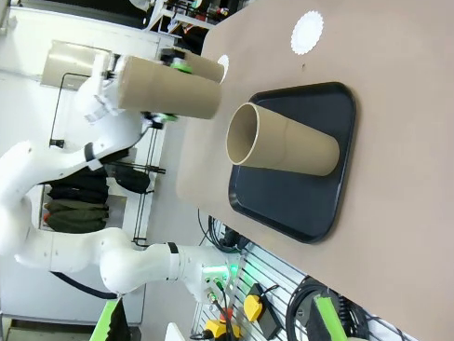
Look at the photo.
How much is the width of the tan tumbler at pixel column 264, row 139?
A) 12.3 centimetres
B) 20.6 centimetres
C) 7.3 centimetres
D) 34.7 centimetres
C
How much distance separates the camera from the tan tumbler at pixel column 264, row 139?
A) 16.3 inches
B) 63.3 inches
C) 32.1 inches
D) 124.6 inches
A
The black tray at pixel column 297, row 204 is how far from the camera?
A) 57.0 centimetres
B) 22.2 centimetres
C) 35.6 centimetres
A
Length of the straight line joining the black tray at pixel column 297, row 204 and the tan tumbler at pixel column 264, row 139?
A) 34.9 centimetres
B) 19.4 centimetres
B
